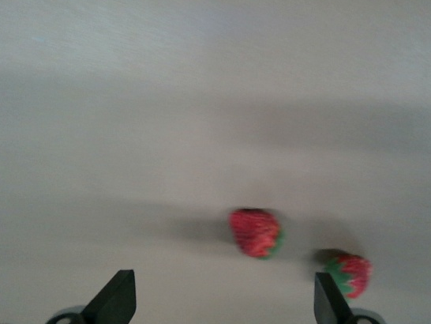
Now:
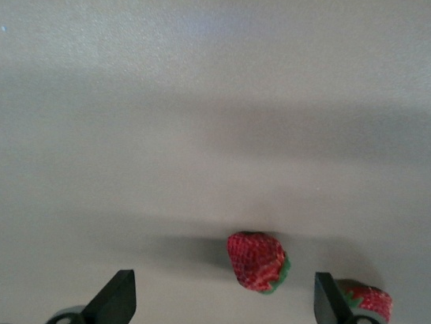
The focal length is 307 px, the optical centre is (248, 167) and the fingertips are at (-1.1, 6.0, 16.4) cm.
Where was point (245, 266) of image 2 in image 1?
[244, 237]
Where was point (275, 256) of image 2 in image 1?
[271, 228]
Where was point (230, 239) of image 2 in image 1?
[231, 215]
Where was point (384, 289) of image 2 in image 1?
[365, 257]
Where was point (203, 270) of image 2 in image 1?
[207, 242]
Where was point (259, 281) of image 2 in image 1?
[256, 249]
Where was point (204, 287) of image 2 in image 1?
[209, 256]
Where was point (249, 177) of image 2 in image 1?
[247, 162]
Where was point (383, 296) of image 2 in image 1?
[363, 262]
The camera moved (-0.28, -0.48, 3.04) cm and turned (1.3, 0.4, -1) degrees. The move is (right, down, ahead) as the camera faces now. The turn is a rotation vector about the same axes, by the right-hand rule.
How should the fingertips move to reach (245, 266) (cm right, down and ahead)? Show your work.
Match in image 1: (244, 237)
Lens distortion: small
Corrected for the turn = (244, 237) rotated by (-1.3, -0.4, 1) degrees = (241, 244)
Disparity in y = 244 - 266 = -22 px
Pixels from centre = 244 - 167 = 77 px
Depth = (focal length × move down - pixels from centre × move ahead) / disparity = (307 × (-0.48) - 77 × 3.04) / (-22) = (-147.36 - 234.08) / (-22) = -381.44 / (-22) = 17.3 cm
Right of the camera = (x - centre x) × depth / focal length = (245 - 248) × 17.3 / 307 = -0.2 cm
Down from the camera = (y - centre y) × depth / focal length = (266 - 167) × 17.3 / 307 = 5.6 cm
From the fingertips = (right, down, depth) - fingertips = (-0.2, 5.6, 17.3) - (-1.1, 6.0, 16.4) = (0.9, -0.4, 0.9) cm
Between the fingers? maybe
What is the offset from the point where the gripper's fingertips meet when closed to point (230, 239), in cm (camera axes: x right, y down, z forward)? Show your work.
Match in image 1: (231, 215)
Lens distortion: small
Corrected for the turn = (231, 215) rotated by (-1.3, -0.4, 1) degrees = (228, 222)
Disparity in y = 222 - 239 = -17 px
Pixels from centre = 222 - 167 = 55 px
Depth = (focal length × move down - pixels from centre × move ahead) / disparity = (307 × (-0.48) - 55 × 3.04) / (-17) = (-147.36 - 167.2) / (-17) = -314.56 / (-17) = 18.5 cm
Right of the camera = (x - centre x) × depth / focal length = (230 - 248) × 18.5 / 307 = -1.1 cm
Down from the camera = (y - centre y) × depth / focal length = (239 - 167) × 18.5 / 307 = 4.3 cm
From the fingertips = (right, down, depth) - fingertips = (-1.1, 4.3, 18.5) - (-1.1, 6.0, 16.4) = (0.0, -1.7, 2.1) cm
Between the fingers? no
